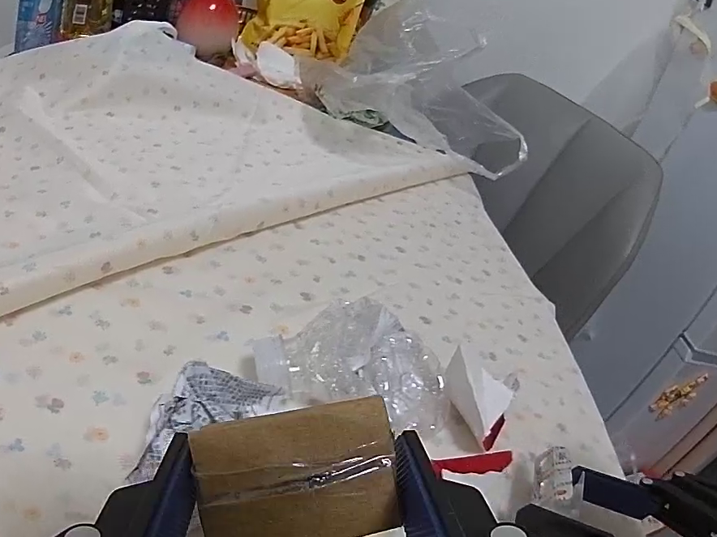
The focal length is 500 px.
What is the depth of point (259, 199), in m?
0.355
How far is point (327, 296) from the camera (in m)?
0.328
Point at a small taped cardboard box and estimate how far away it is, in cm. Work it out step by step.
Position in the image: (308, 478)
Edges: (198, 498), (394, 462)
Span in the image = √((394 - 198)² + (498 - 462)²) = 199 px
Physical span ≈ 4.5 cm
Depth = focal length · physical span / span in the image = 500 · 4.5 / 199 = 11.3 cm
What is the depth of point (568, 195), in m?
0.724
